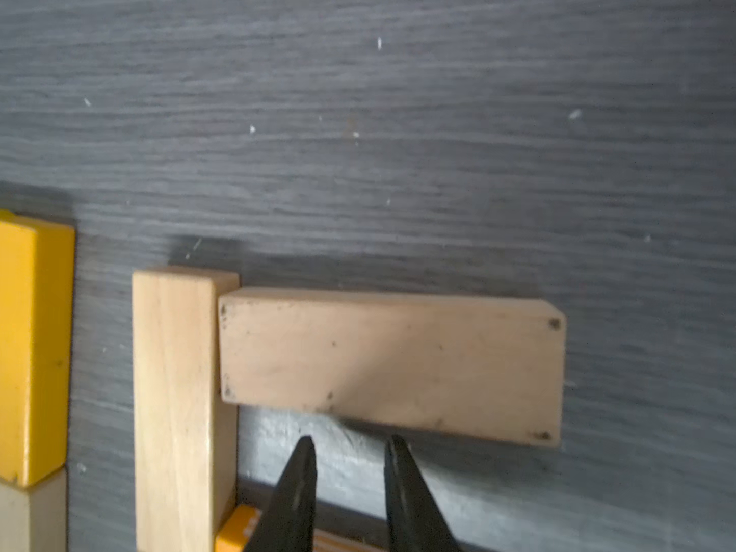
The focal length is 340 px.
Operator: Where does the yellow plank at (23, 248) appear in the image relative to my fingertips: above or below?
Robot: above
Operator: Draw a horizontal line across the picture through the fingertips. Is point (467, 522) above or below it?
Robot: below
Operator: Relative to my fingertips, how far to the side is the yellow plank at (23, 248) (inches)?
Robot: 4.5 inches to the left
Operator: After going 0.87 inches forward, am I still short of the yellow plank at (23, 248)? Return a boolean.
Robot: true
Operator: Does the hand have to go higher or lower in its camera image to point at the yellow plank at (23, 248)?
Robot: up
